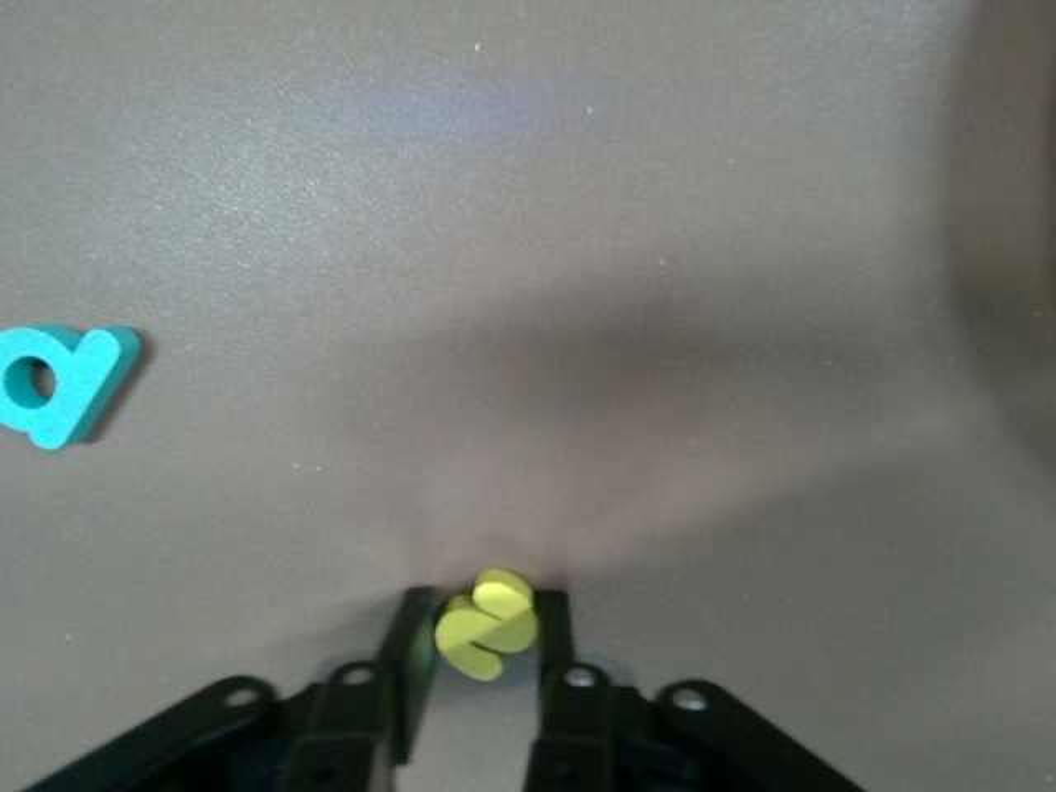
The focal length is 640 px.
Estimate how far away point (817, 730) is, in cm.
16.3
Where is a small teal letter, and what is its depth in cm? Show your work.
Location: (89, 367)
Edges: (70, 329), (70, 443)
Apparent span = 443 - 329 = 114 px
Real span ≈ 2.5 cm
Distance = focal length * real span / apparent span = 640 * 2.5 / 114 = 14.0 cm
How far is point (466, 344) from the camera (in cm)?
14.4
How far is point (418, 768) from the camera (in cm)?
16.5
